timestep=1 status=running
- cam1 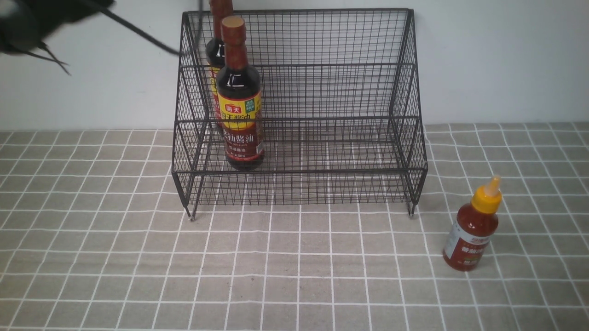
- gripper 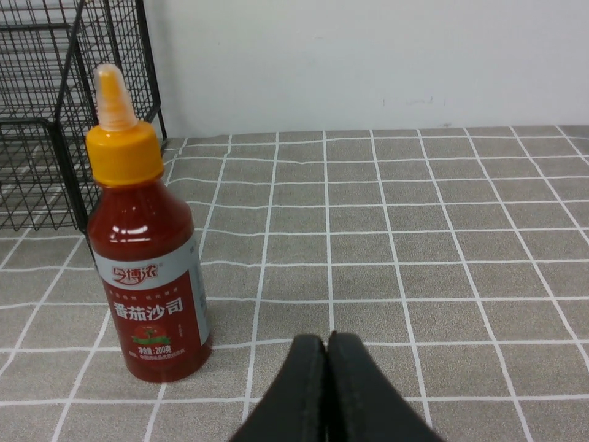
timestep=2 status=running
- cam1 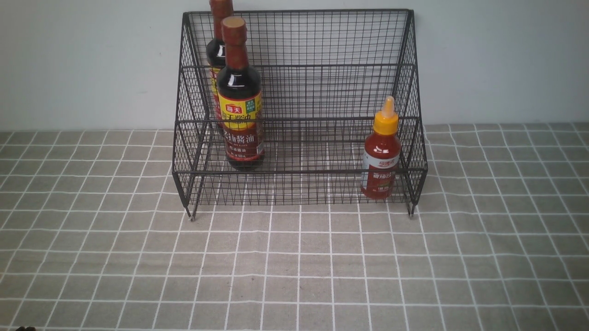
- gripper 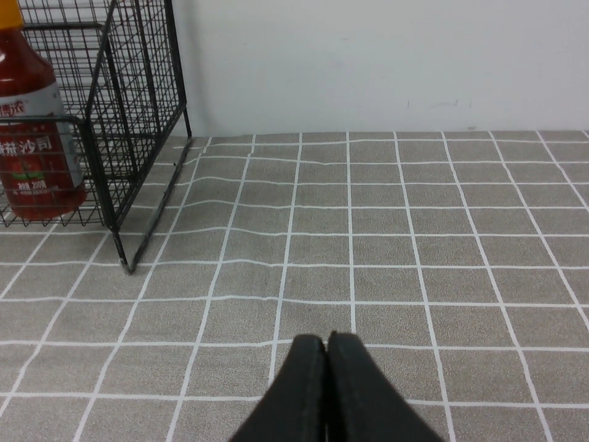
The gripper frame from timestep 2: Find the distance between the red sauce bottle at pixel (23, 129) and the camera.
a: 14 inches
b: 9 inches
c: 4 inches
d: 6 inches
a: 14 inches
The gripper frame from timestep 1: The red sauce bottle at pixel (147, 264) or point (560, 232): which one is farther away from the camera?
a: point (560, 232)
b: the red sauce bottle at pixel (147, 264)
a: point (560, 232)
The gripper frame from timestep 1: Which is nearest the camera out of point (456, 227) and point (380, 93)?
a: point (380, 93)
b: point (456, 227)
b: point (456, 227)
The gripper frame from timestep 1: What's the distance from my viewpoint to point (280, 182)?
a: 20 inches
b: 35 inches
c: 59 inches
a: 20 inches
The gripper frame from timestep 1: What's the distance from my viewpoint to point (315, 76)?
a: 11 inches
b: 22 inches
b: 22 inches
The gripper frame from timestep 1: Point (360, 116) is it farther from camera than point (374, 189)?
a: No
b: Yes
b: Yes
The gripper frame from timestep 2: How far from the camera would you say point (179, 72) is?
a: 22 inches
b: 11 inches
a: 22 inches
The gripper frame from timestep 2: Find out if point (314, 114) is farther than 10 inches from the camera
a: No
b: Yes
b: Yes
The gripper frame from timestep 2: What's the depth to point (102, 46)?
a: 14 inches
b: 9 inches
a: 14 inches
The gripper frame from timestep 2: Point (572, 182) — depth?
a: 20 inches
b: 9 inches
a: 20 inches
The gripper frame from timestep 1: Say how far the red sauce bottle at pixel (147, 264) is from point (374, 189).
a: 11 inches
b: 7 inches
a: 11 inches
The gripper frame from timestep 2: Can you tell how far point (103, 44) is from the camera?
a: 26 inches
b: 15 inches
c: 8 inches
b: 15 inches
